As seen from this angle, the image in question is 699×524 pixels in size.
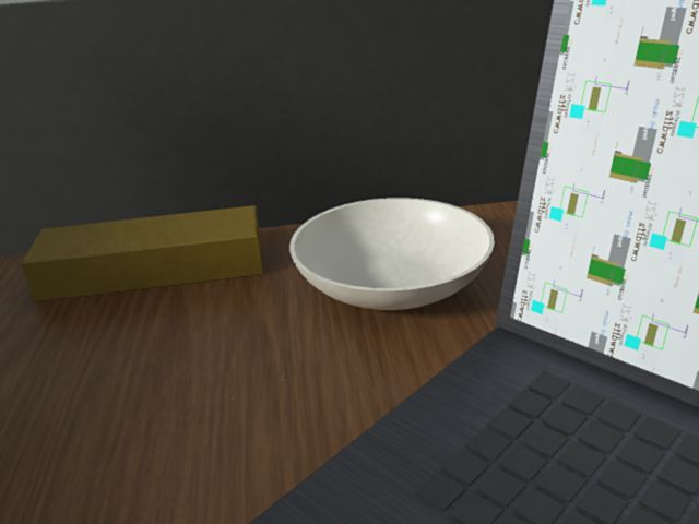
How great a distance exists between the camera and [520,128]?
89.7 cm

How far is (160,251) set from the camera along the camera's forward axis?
19.50 inches

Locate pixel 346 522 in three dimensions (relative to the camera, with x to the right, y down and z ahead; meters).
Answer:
(-0.001, 0.111, 0.296)

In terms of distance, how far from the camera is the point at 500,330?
41.4cm

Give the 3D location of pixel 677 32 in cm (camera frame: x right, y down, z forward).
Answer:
(15.2, -10.7, 32.2)

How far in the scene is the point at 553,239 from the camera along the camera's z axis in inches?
15.08

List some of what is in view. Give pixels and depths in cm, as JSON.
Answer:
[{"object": "block", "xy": [143, 253], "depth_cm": 49.4}, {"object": "bowl", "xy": [392, 251], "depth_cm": 52.7}]

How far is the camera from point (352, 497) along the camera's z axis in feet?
1.011

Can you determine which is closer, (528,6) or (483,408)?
(483,408)

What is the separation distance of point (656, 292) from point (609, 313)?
28 millimetres

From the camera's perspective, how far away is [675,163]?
1.090 ft

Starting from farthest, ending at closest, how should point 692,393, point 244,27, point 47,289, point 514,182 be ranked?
1. point 514,182
2. point 244,27
3. point 47,289
4. point 692,393

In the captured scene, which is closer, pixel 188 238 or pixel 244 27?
pixel 188 238

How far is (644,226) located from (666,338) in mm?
58

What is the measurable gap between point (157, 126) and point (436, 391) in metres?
0.594

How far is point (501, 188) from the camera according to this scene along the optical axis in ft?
3.067

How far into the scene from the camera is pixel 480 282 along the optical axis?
488 millimetres

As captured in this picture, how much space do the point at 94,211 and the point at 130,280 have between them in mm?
419
